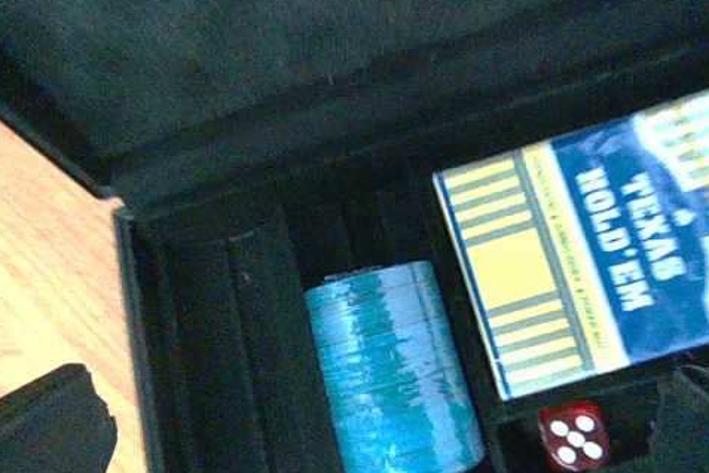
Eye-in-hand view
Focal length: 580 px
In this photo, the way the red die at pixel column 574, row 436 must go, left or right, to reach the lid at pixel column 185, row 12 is left.
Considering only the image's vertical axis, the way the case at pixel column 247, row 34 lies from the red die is up.
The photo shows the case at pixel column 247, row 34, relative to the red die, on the left.
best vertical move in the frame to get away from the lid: down
